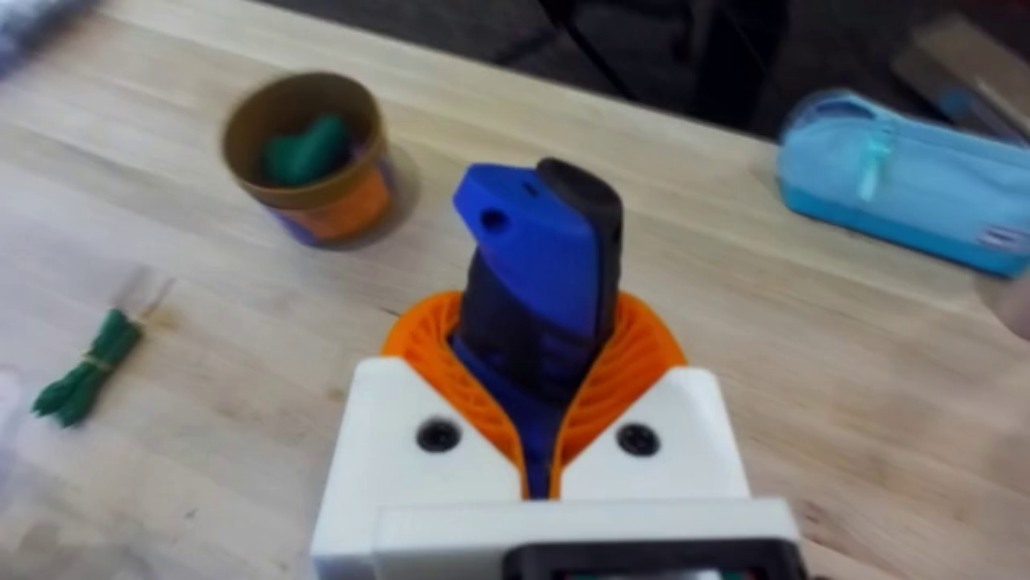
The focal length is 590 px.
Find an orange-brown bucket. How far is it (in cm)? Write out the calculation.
Location: (341, 208)
Edges: (287, 77), (328, 241)
Size in the image = sqrt((328 - 287)**2 + (241 - 77)**2) = 169 px
Actual size ~ 15.1 cm
Depth = focal length * actual size / size in the image = 590 * 15.1 / 169 = 52.7 cm
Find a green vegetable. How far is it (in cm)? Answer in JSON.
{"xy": [89, 369], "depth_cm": 49.3}
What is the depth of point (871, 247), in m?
0.534
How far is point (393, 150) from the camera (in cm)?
61.3
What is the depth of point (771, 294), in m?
0.515
